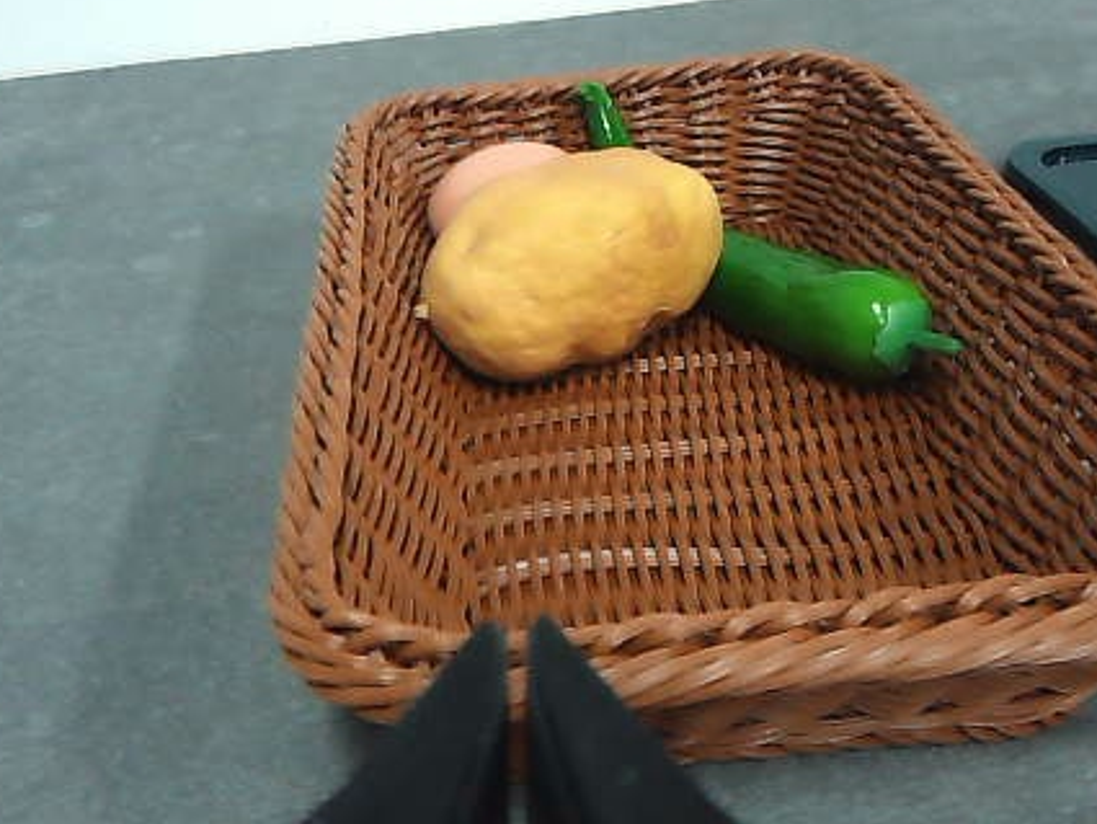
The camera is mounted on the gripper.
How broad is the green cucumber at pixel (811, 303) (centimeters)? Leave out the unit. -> 3.2
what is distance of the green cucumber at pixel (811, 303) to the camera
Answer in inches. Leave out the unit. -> 13.2
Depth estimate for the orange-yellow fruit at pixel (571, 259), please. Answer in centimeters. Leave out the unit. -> 32.8
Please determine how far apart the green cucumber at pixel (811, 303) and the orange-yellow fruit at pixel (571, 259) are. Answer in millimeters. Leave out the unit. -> 70
